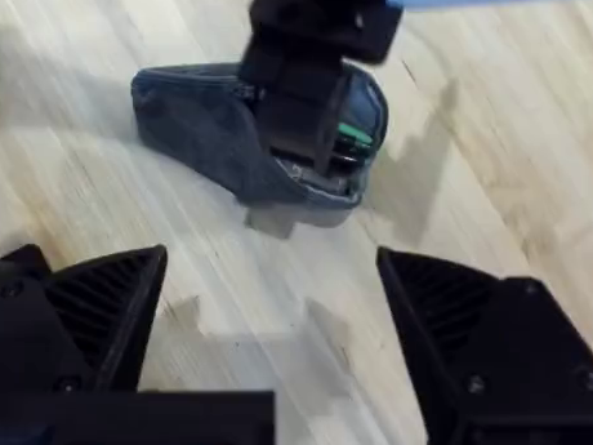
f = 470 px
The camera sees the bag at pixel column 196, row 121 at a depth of 0.40 metres.
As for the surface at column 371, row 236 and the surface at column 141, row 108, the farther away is the surface at column 371, row 236.
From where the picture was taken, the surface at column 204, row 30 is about 0.47 metres away.
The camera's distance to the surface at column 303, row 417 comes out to 0.44 metres.
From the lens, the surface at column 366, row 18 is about 0.21 metres away.
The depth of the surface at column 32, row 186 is 0.42 metres.
